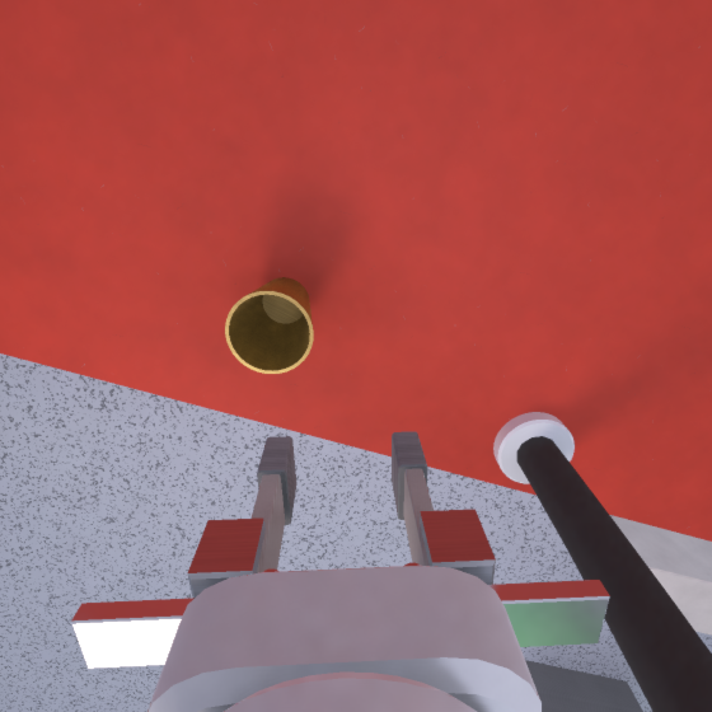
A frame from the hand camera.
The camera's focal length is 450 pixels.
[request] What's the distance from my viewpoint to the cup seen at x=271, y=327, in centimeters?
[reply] 46.2 cm
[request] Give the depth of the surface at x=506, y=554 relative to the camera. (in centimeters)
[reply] 164.8 cm
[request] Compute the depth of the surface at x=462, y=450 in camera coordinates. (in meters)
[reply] 0.548 m
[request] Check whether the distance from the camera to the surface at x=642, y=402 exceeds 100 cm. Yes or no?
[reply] no
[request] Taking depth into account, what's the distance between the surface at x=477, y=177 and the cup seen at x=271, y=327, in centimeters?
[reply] 25.0 cm
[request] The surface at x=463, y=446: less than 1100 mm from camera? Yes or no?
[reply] yes
